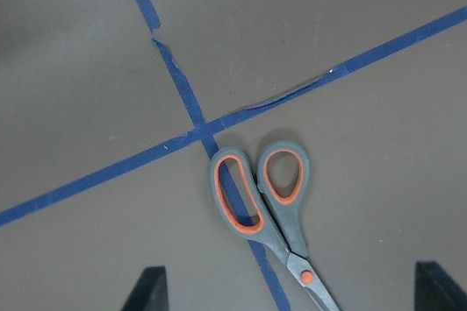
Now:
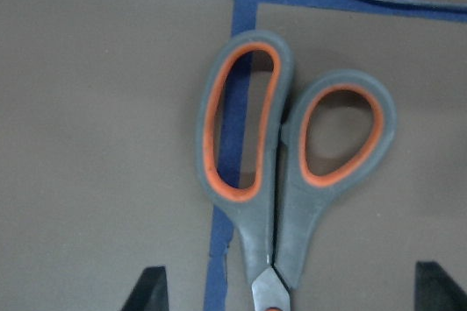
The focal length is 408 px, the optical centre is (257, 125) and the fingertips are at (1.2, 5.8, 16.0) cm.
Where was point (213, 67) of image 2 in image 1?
[210, 178]
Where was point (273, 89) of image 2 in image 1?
[243, 172]
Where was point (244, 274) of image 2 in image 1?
[280, 264]
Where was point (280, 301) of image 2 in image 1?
[305, 266]
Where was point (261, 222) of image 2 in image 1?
[273, 234]
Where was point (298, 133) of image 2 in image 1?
[266, 184]
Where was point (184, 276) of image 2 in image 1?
[253, 282]
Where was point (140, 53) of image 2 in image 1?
[170, 189]
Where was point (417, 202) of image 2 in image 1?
[339, 181]
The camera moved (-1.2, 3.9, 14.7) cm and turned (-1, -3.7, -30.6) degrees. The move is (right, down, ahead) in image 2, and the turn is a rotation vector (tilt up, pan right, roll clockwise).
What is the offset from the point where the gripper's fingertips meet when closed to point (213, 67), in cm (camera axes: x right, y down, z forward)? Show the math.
In image 1: (210, 178)
Lens distortion: small
Corrected for the turn = (210, 178) rotated by (1, 3.7, 30.6) degrees = (217, 147)
Parallax in y = 147 − 67 = 80 px
Pixels from centre = 147 − 125 = 22 px
Depth = (focal length × move down − pixels from centre × move ahead) / parallax = (408 × 3.9 − 22 × 14.7) / 80 = (1591.2 − 323.4) / 80 = 1267.8 / 80 = 15.8 cm
Right of the camera = (x − centre x) × depth / focal length = (213 − 257) × 15.8 / 408 = -1.7 cm
Down from the camera = (y − centre y) × depth / focal length = (67 − 125) × 15.8 / 408 = -2.2 cm
Offset = (right, down, depth) − fingertips = (-1.7, -2.2, 15.8) − (1.2, 5.8, 16.0) = (-2.9, -8.0, -0.2) cm
Between the fingers? no
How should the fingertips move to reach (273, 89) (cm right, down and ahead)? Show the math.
In image 1: (243, 172)
Lens distortion: small
Corrected for the turn = (243, 172) rotated by (1, 3.7, 30.6) degrees = (248, 158)
Parallax in y = 158 − 89 = 69 px
Pixels from centre = 158 − 125 = 33 px
Depth = (focal length × move down − pixels from centre × move ahead) / parallax = (408 × 3.9 − 33 × 14.7) / 69 = (1591.2 − 485.1) / 69 = 1106.1 / 69 = 16.0 cm
Right of the camera = (x − centre x) × depth / focal length = (273 − 257) × 16.0 / 408 = 0.6 cm
Down from the camera = (y − centre y) × depth / focal length = (89 − 125) × 16.0 / 408 = -1.4 cm
Offset = (right, down, depth) − fingertips = (0.6, -1.4, 16.0) − (1.2, 5.8, 16.0) = (-0.6, -7.2, 0.0) cm
Between the fingers? no
